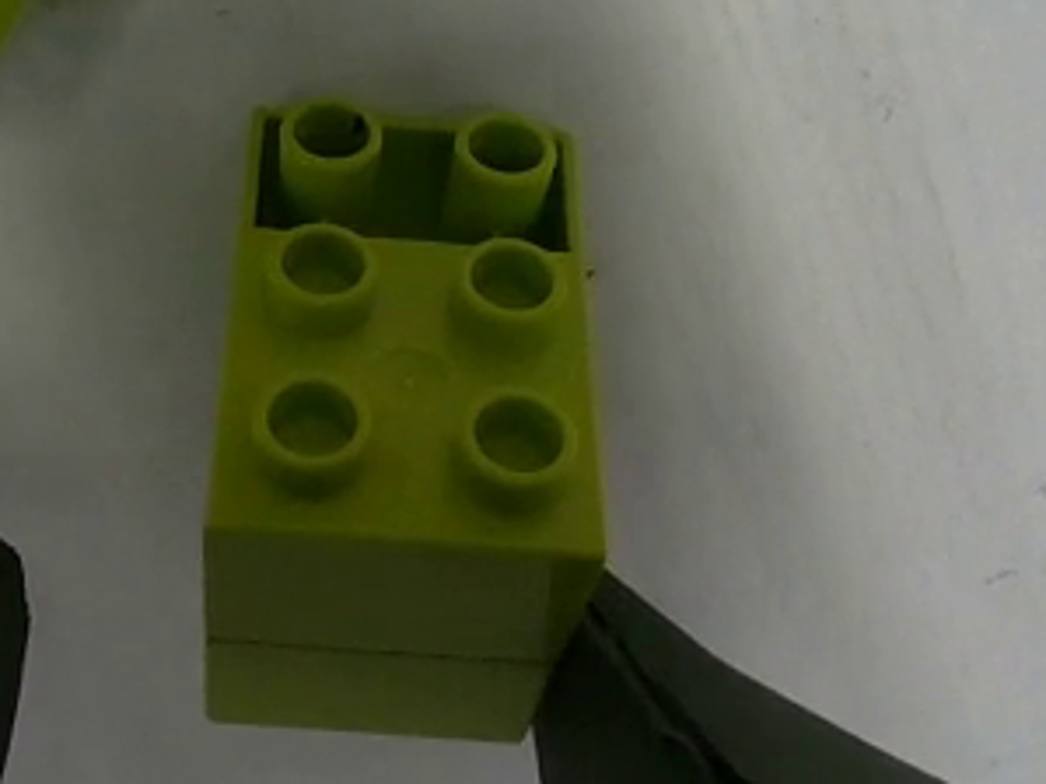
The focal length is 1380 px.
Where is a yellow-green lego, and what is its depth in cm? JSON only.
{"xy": [404, 530], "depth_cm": 10.8}
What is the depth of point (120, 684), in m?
0.173
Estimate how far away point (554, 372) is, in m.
0.116
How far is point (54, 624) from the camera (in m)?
0.168
